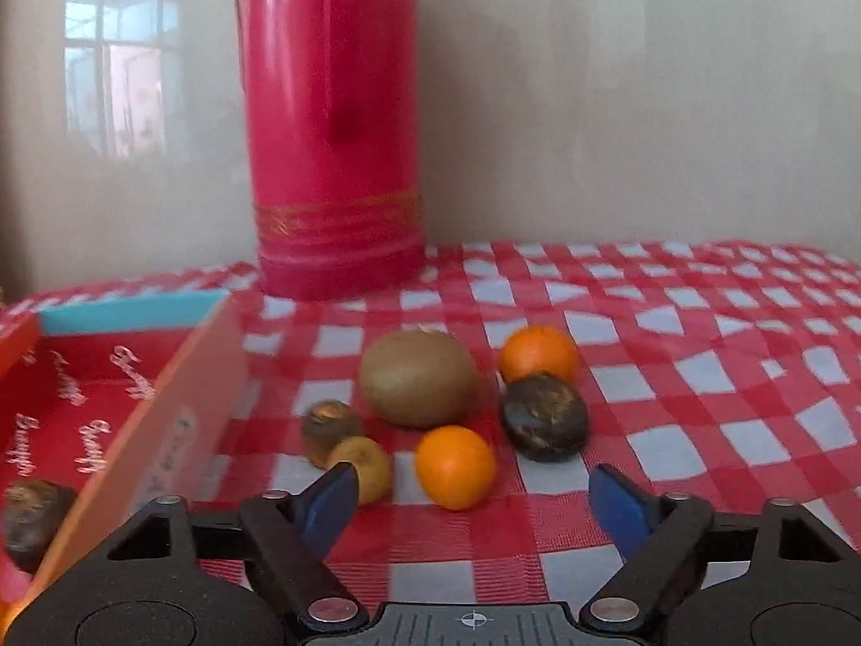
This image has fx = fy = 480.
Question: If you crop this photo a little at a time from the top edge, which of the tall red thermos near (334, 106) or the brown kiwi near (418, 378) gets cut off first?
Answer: the tall red thermos

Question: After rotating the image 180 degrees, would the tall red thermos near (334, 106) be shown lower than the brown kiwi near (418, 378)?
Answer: yes

